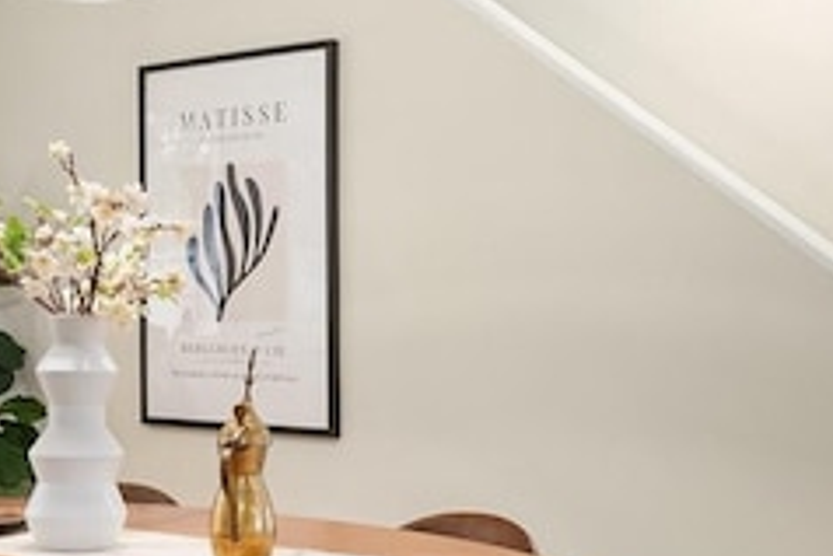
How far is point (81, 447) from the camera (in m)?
2.453
